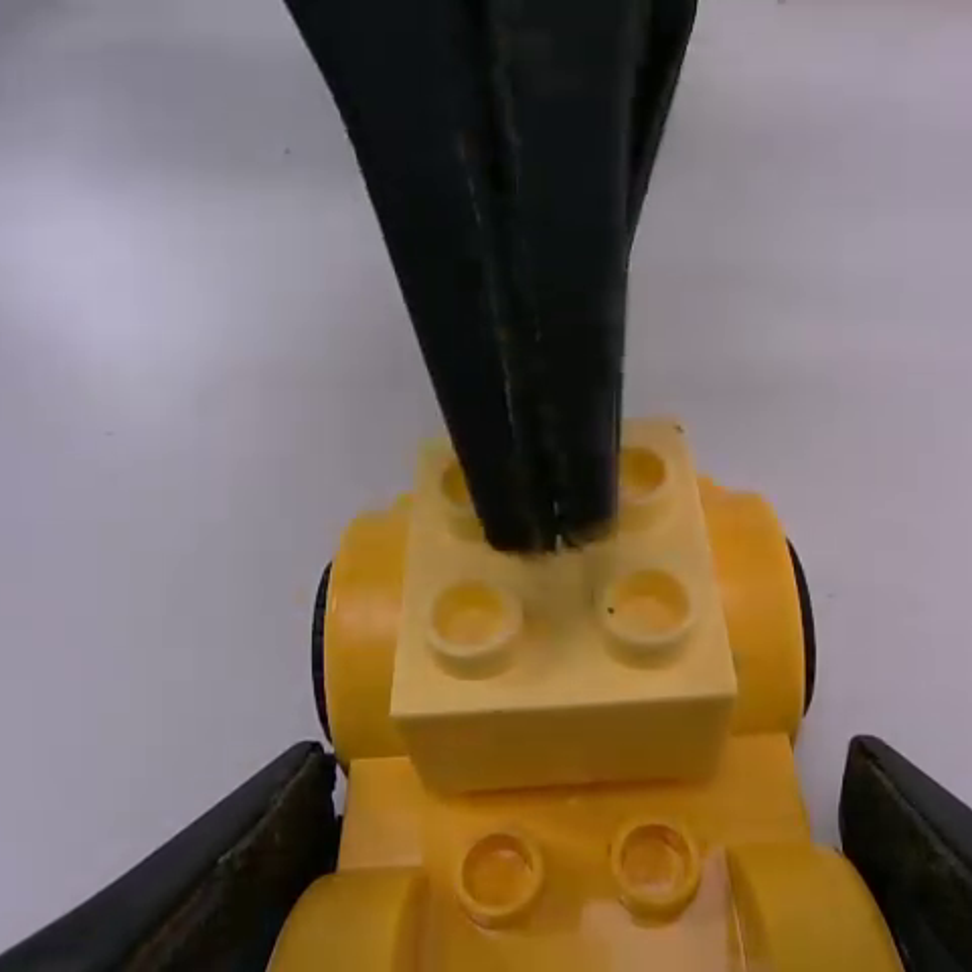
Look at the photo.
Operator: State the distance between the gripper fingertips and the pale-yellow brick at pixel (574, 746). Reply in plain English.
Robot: The pale-yellow brick at pixel (574, 746) sits 2.0 centimetres from the gripper's fingertips.
